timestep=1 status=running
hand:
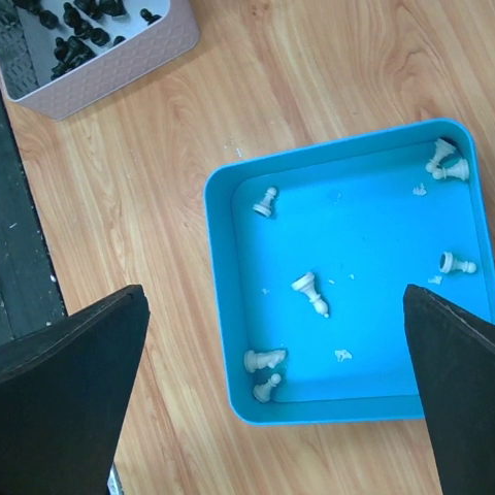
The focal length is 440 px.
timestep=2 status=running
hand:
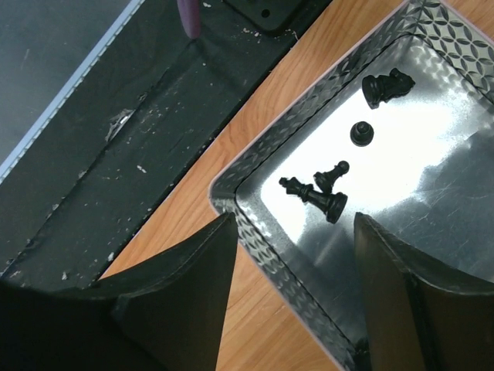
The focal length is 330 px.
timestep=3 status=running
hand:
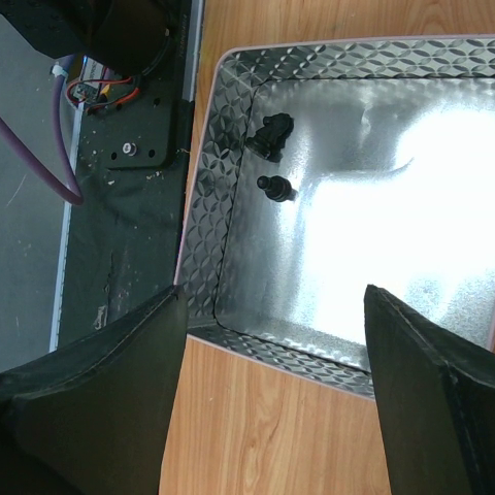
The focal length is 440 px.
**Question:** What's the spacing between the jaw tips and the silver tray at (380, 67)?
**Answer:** About 16.7 cm.

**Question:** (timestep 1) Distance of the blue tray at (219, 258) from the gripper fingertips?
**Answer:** About 18.1 cm.

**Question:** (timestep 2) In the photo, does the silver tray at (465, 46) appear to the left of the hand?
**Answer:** No.

